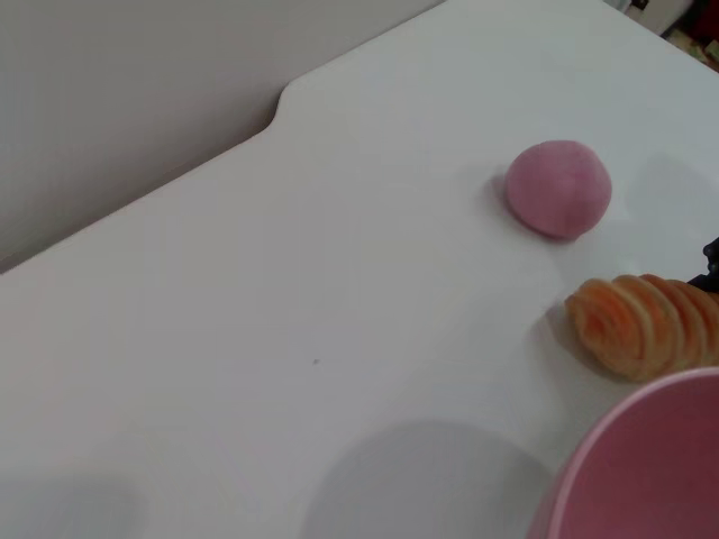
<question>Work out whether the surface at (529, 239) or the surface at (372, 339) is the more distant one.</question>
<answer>surface at (529, 239)</answer>
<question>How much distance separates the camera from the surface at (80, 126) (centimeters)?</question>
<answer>34.4</answer>
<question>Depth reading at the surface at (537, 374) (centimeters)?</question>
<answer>37.8</answer>
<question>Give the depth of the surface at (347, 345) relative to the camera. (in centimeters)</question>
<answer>35.7</answer>
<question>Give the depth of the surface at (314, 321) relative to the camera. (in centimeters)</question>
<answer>36.0</answer>
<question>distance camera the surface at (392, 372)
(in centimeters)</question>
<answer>35.3</answer>
